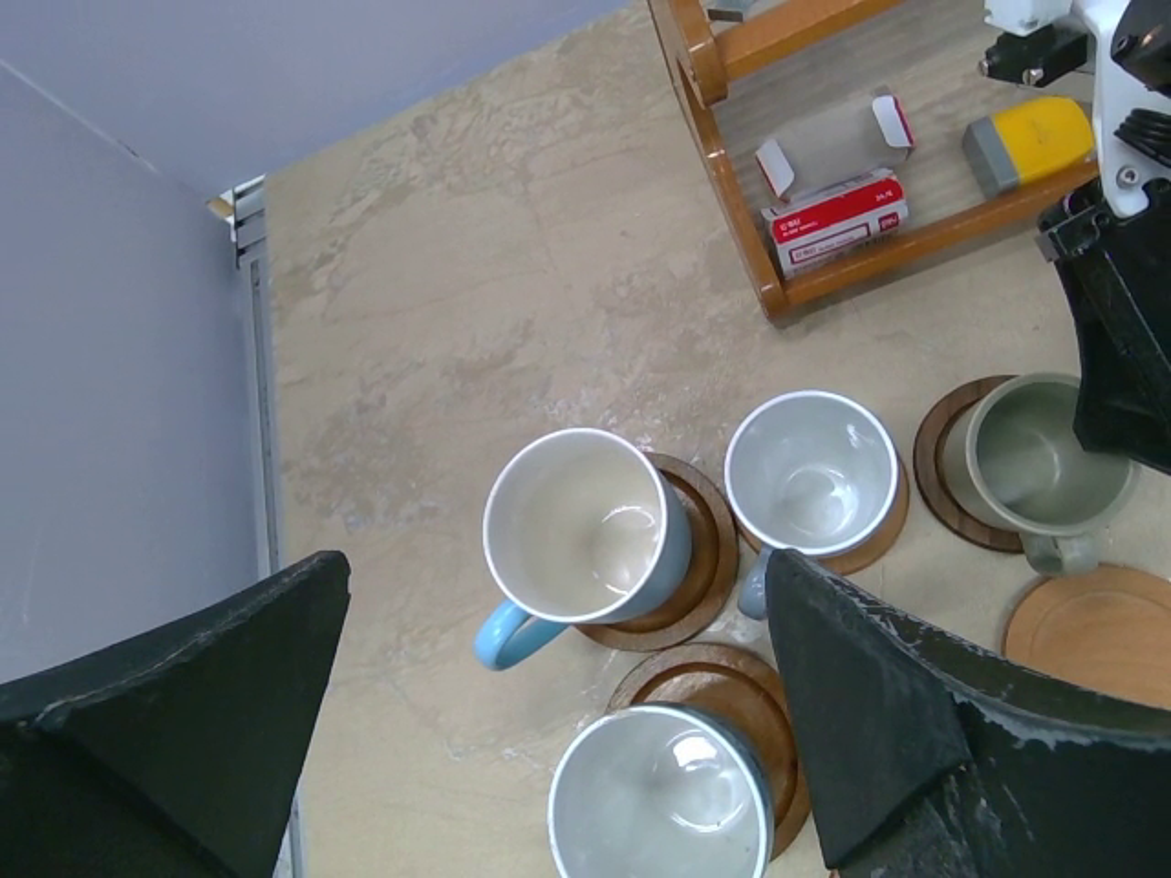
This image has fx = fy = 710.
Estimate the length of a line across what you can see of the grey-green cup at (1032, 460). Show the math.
True size ≈ 7.4 cm
Endpoints: (985, 399), (1096, 542)
Size in the image = √((1096 - 985)² + (542 - 399)²) = 181 px
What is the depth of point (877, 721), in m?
0.090
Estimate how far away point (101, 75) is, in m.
0.495
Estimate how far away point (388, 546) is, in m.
0.458
